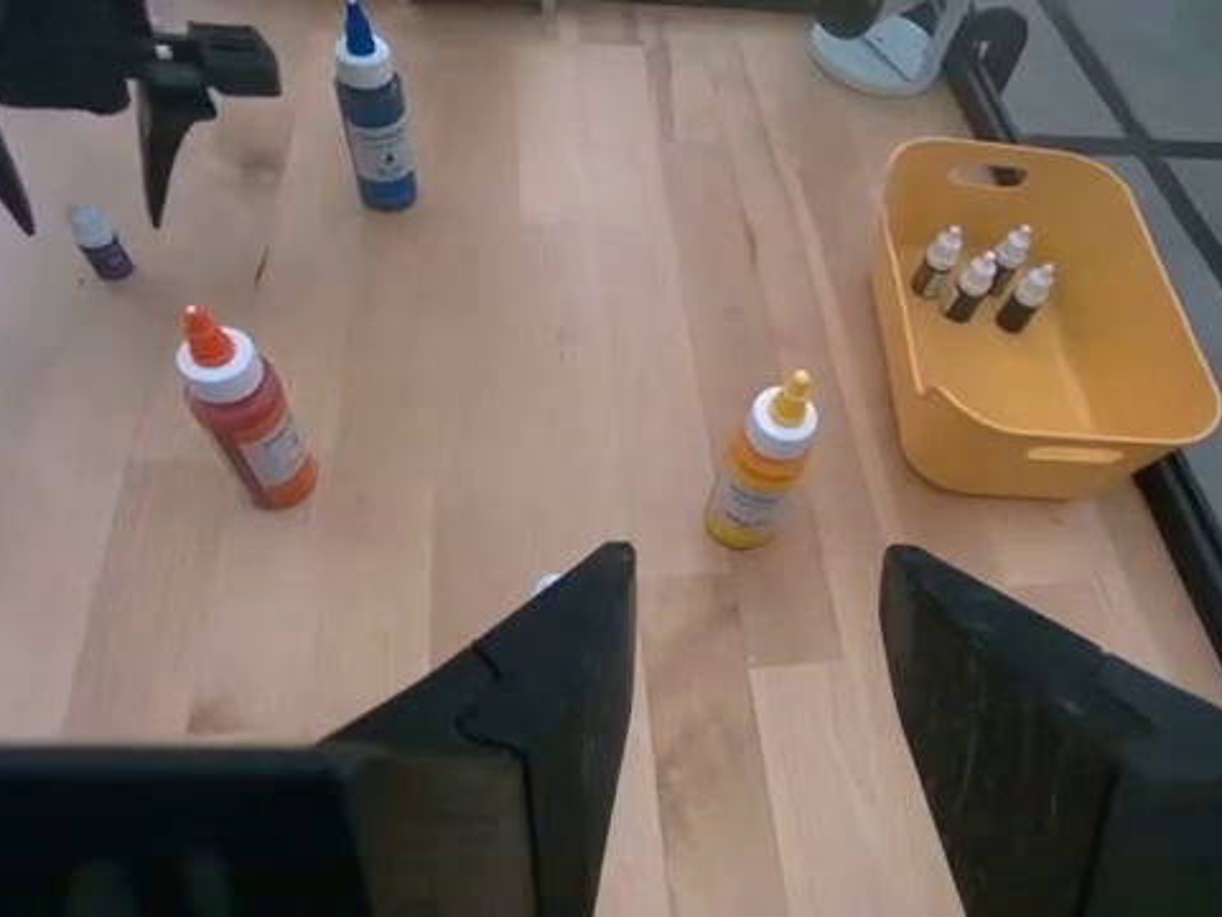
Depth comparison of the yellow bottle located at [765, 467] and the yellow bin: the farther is the yellow bin.
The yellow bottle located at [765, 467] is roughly 0.031 meters across.
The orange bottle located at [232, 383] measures 0.032 meters across.
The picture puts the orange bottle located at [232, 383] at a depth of 0.313 meters.
